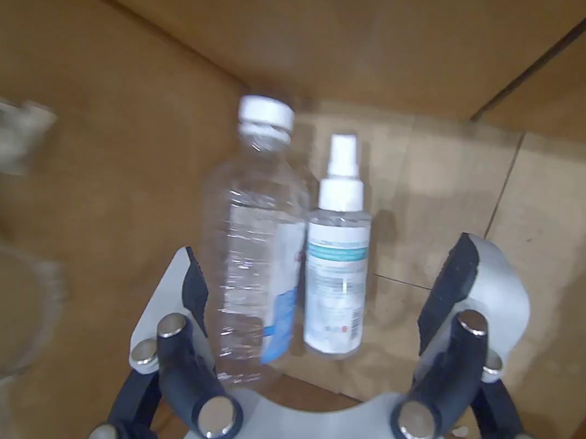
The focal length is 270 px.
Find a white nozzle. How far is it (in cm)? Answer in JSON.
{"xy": [343, 186], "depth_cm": 14.6}
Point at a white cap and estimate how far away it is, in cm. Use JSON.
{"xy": [266, 114], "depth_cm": 14.5}
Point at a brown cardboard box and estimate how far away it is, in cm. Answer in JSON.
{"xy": [557, 222], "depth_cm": 14.9}
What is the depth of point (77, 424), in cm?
11.1
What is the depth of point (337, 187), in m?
0.15
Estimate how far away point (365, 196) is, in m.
0.18
